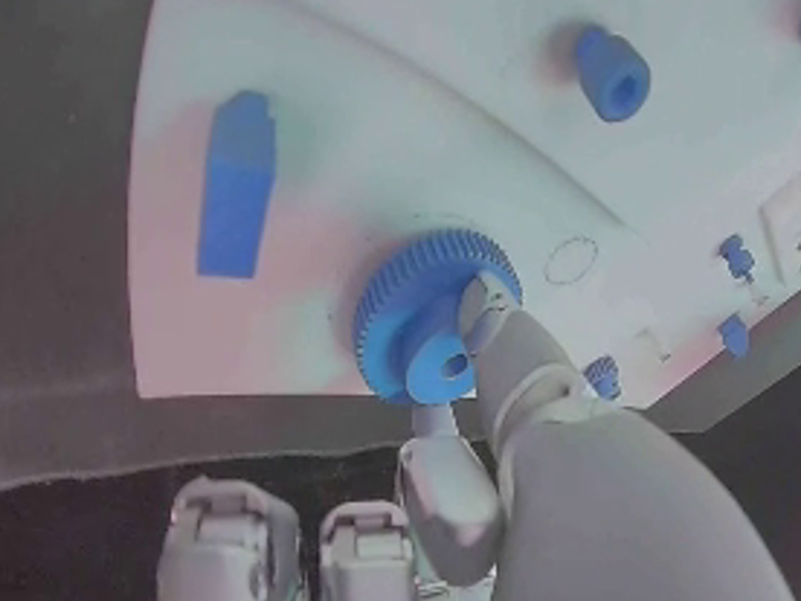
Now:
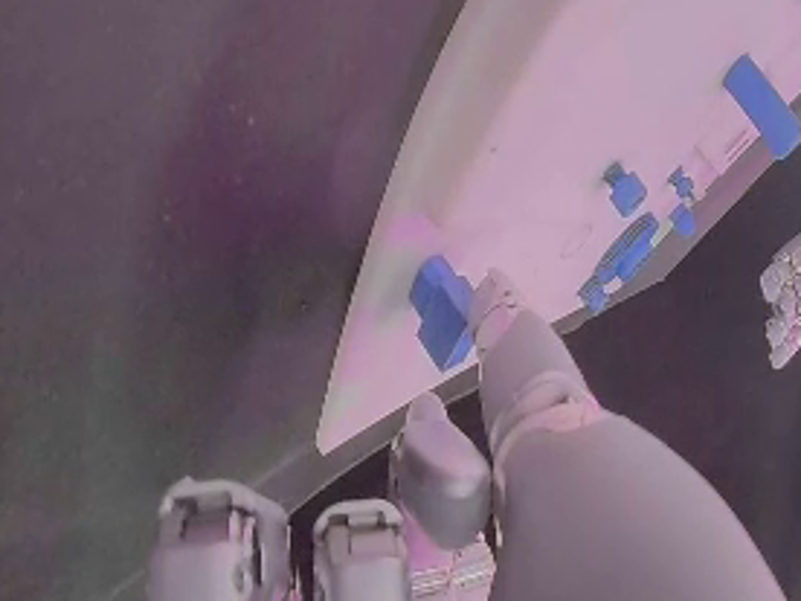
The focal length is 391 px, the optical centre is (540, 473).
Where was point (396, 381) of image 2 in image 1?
[252, 350]
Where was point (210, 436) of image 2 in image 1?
out of view
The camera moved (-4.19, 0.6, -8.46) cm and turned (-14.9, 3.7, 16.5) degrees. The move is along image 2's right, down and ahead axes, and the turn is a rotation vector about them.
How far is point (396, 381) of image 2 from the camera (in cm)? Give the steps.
In image 1: (252, 350)
Lens distortion: too large to triangulate
Depth ≈ 17.6 cm
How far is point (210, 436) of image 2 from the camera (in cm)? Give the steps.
In image 1: out of view, so can't triangulate
Depth ≈ 9.8 cm
